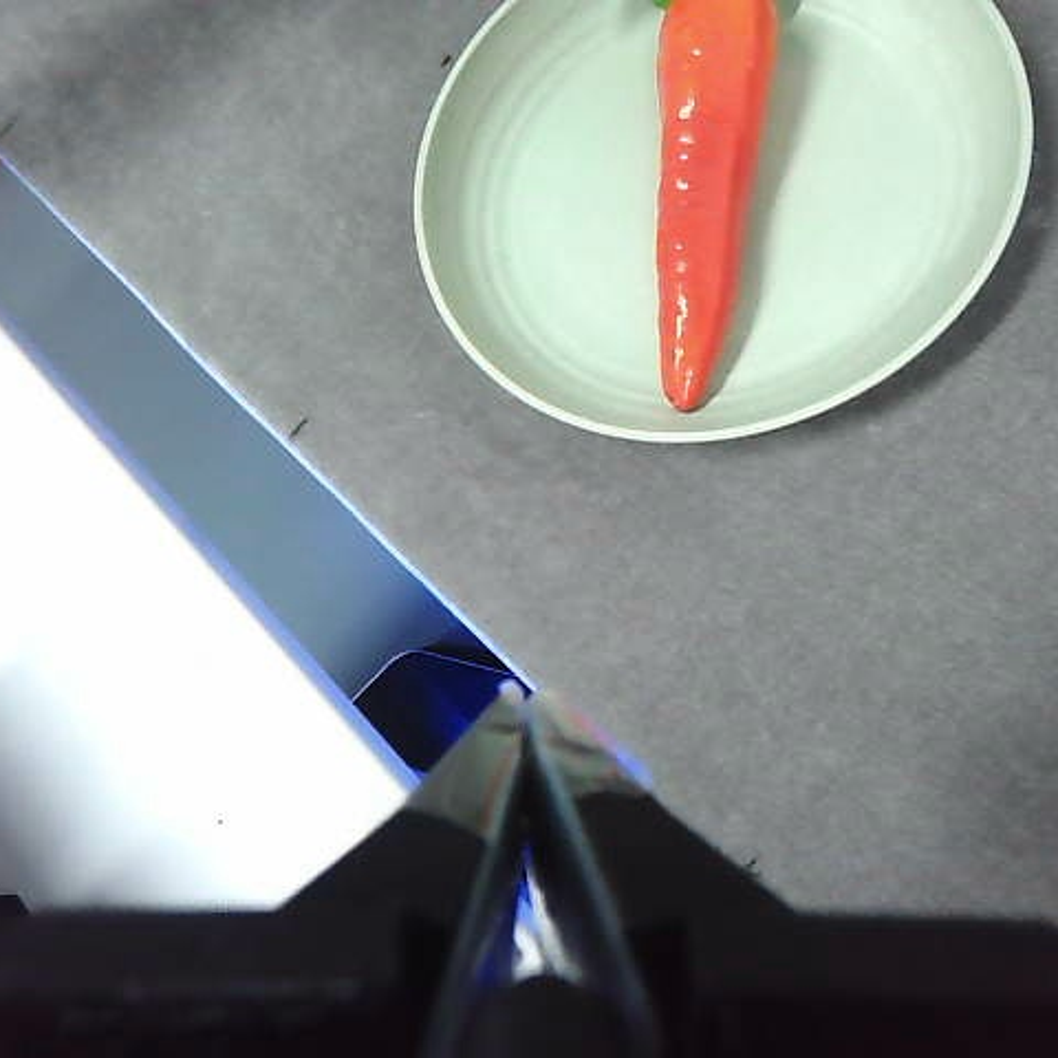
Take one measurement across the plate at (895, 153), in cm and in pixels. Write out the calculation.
True span ≈ 18.9 cm
Edge pixels: (417, 220), (1015, 220)
Span in the image = 1015 - 417 = 598 px
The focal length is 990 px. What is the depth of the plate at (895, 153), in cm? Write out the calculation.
Depth = focal length × true span / span in the image = 990 × 18.9 / 598 = 31.3 cm
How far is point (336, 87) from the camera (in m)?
0.40
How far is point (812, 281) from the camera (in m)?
0.33
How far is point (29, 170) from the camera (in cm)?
43.3
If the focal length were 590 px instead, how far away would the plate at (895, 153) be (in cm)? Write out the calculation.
Depth = focal length × true span / span in the image = 590 × 18.9 / 598 = 18.6 cm
